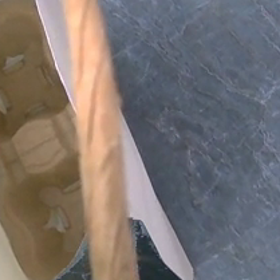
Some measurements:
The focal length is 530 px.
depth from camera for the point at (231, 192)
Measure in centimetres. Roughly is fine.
44 centimeters
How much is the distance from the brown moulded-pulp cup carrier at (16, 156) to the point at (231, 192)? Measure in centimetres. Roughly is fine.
18 centimeters
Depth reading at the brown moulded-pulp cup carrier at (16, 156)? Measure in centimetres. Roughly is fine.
39 centimeters
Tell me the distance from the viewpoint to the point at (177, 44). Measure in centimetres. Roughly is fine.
44 centimeters
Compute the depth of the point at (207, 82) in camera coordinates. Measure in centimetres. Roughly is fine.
44 centimeters
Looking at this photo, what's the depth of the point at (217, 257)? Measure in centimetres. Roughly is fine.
44 centimeters
